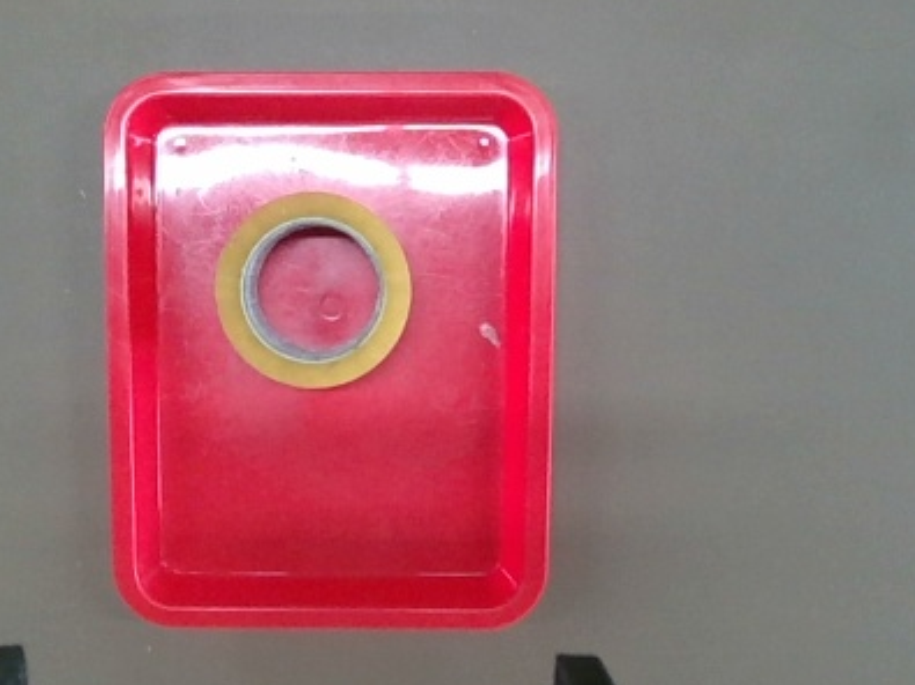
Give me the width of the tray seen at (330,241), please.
The width across the tray seen at (330,241) works out to 263 millimetres.

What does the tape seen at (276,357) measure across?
The tape seen at (276,357) is roughly 111 millimetres across.

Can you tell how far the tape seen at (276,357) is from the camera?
The camera sees the tape seen at (276,357) at a depth of 516 millimetres.

